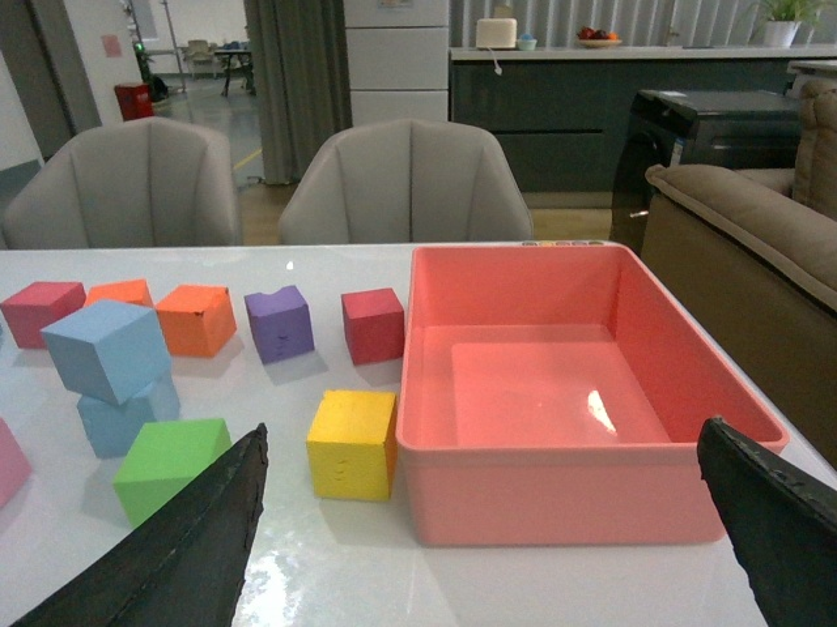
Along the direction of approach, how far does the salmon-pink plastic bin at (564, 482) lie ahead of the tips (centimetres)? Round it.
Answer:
~16 cm.
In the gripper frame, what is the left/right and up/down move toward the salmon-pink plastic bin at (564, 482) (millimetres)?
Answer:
Right: 84 mm; down: 186 mm.
